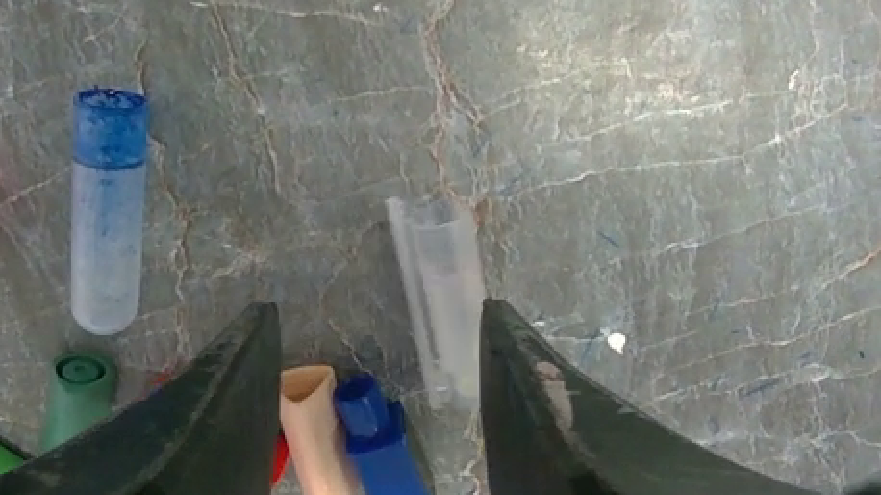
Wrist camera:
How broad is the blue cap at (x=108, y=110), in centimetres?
1.1
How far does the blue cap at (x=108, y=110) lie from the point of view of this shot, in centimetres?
13.1
